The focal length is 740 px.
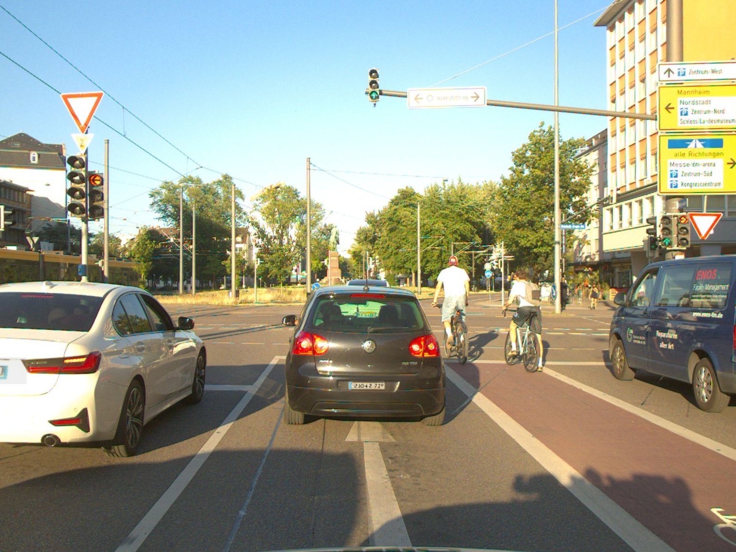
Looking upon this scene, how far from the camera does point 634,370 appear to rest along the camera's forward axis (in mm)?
12198

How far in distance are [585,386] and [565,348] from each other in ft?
19.8

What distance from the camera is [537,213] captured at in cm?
6146

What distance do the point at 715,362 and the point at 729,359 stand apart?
355 mm

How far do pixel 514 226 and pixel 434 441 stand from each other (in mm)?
57950

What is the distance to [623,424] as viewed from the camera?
8301mm

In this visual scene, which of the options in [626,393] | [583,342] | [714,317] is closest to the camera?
[714,317]

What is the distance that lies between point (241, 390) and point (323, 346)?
2.99 m

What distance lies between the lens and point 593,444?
725cm

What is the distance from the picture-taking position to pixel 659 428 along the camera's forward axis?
8094 mm

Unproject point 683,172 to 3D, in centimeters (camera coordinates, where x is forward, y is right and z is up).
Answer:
(1923, 814, 254)

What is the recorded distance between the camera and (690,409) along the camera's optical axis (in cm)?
949

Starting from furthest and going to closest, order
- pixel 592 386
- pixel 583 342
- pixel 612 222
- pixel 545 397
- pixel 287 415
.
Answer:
pixel 612 222 → pixel 583 342 → pixel 592 386 → pixel 545 397 → pixel 287 415

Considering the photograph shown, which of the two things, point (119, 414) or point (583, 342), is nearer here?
point (119, 414)

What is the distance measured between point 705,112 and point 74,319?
58.0 feet

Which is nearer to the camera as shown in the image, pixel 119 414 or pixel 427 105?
pixel 119 414

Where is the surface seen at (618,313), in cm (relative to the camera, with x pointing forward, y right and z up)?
(1267, 427, -61)

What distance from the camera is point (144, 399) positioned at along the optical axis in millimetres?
6746

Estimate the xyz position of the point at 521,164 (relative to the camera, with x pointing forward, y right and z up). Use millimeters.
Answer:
(72341, 14961, 10305)

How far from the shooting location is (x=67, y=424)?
18.2ft

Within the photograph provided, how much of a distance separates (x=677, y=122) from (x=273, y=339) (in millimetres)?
11676

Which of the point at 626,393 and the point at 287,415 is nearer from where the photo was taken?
the point at 287,415

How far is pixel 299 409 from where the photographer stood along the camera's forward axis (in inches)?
285
